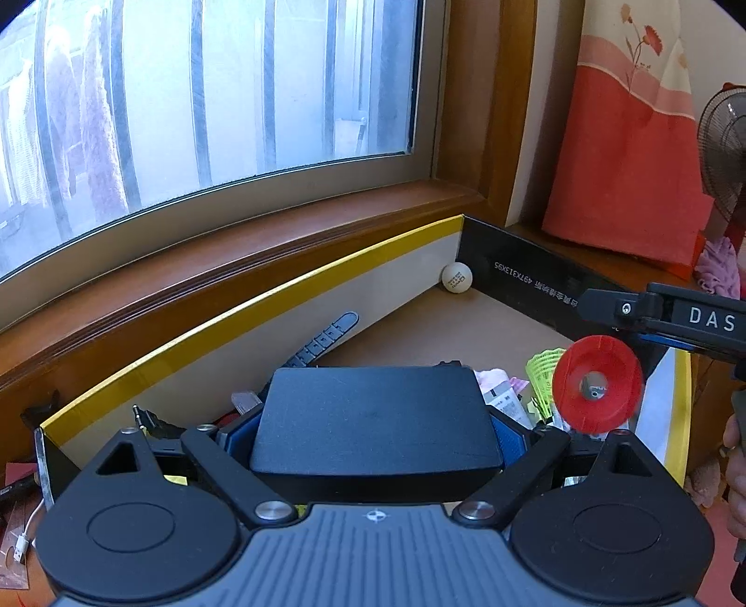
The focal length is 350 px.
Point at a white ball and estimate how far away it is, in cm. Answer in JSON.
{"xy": [457, 278], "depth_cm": 43.5}
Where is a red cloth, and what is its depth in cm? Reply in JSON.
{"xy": [620, 178], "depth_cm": 52.3}
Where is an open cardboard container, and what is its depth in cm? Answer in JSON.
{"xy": [280, 299], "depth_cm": 28.1}
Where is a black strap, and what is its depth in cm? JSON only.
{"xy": [327, 336], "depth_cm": 28.1}
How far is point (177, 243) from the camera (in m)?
0.341
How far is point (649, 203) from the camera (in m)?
0.533
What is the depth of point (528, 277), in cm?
40.1
